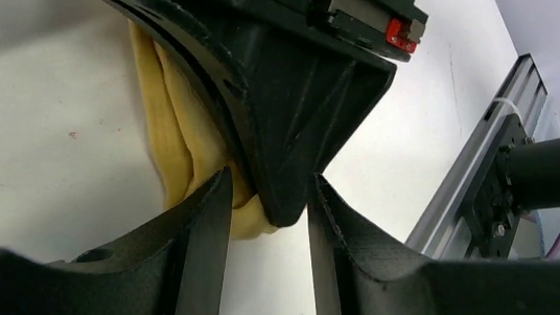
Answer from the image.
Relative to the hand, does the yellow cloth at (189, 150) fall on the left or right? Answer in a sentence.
Aligning the TCP with the yellow cloth requires a shift to the left.
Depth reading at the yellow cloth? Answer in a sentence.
The yellow cloth is at a depth of 0.165 m.
